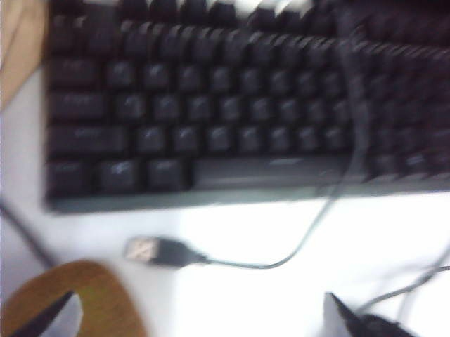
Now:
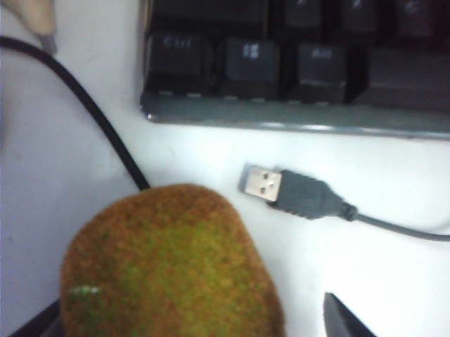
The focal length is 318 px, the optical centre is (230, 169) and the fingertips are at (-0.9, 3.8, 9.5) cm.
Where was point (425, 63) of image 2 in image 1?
[227, 164]
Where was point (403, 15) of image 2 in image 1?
[212, 137]
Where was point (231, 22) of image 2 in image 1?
[103, 152]
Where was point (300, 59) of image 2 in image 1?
[150, 169]
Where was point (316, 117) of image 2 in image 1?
[171, 200]
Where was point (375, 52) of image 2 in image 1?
[197, 161]
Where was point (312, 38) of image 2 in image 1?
[158, 154]
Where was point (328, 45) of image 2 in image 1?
[170, 159]
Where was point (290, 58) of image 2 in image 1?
[145, 168]
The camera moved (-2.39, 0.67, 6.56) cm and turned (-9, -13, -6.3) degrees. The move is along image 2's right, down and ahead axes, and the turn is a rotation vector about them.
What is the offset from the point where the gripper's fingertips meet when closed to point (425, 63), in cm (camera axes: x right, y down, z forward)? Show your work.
In image 1: (227, 164)
Lens distortion: small
Without the rotation = (227, 164) rotated by (9, 13, 6.3) degrees = (304, 116)
Disparity in x = 304 - 425 = -121 px
Pixels from centre = 304 - 230 = 74 px
Depth = (focal length × move right - pixels from centre × move ahead) / disparity = (318 × (-2.39) - 74 × 6.56) / (-121) = (-760.02 - 485.44) / (-121) = -1245.46 / (-121) = 10.3 cm
Right of the camera = (x - centre x) × depth / focal length = (425 - 230) × 10.3 / 318 = 6.3 cm
Down from the camera = (y - centre y) × depth / focal length = (63 - 169) × 10.3 / 318 = -3.4 cm
From the fingertips = (right, down, depth) - fingertips = (6.3, -3.4, 10.3) - (-0.9, 3.8, 9.5) = (7.2, -7.2, 0.8) cm
Would closing now pinch that exact spot? no
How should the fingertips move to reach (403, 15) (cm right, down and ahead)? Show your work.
In image 1: (212, 137)
Lens distortion: small
Without the rotation = (212, 137) rotated by (9, 13, 6.3) degrees = (292, 87)
Disparity in x = 292 - 403 = -111 px
Pixels from centre = 292 - 230 = 62 px
Depth = (focal length × move right - pixels from centre × move ahead) / disparity = (318 × (-2.39) - 62 × 6.56) / (-111) = (-760.02 - 406.72) / (-111) = -1166.74 / (-111) = 10.5 cm
Right of the camera = (x - centre x) × depth / focal length = (403 - 230) × 10.5 / 318 = 5.7 cm
Down from the camera = (y - centre y) × depth / focal length = (15 - 169) × 10.5 / 318 = -5.1 cm
From the fingertips = (right, down, depth) - fingertips = (5.7, -5.1, 10.5) - (-0.9, 3.8, 9.5) = (6.6, -8.9, 1.0) cm
Would closing now pinch that exact spot? no
